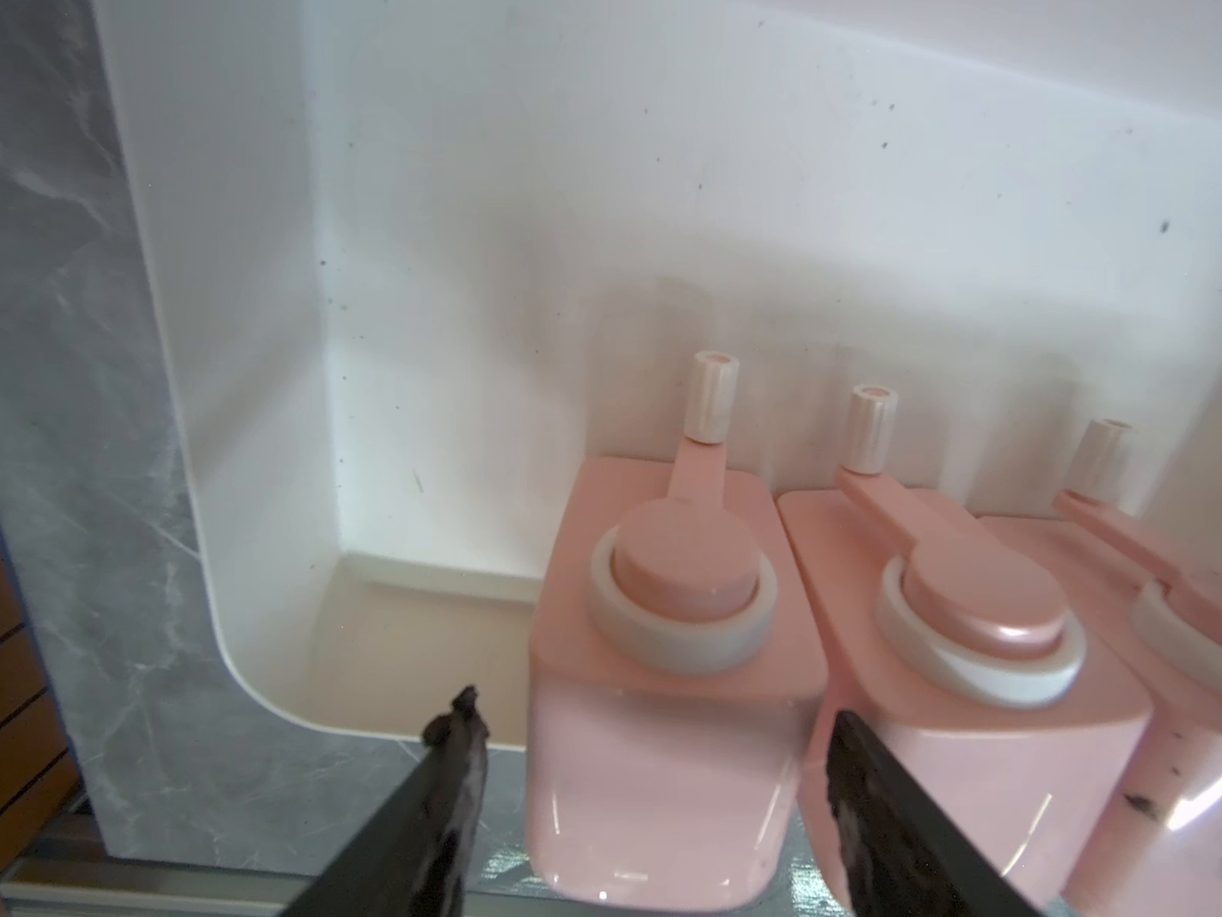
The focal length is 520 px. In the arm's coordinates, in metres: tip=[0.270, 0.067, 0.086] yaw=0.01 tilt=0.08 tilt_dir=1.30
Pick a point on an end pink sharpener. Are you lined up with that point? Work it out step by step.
End pink sharpener: at (675, 642)
Where the gripper would land: (663, 740)
Gap right in the picture ≈ 0.002 m
Gap up in the picture ≈ 0.023 m
Picture right, in the arm's axes = (cos(yaw), sin(yaw)) = (cos(0.01), sin(0.01)) = (1.000, 0.010)
Picture up, in the arm's axes = (-sin(yaw), cos(yaw)) = (-0.010, 1.000)
Move = gap right × picture right + gap up × picture up = 0.002 × (1.000, 0.010) + 0.023 × (-0.010, 1.000) = (0.002, 0.023) m
Goal = tip + move = (0.270, 0.067) + (0.002, 0.023) = (0.272, 0.090) m
Distance to move = √(0.002² + 0.023²) = 0.023 m
Lined up (within 0.02 m)? 0.023 ≥ 0.02, so no
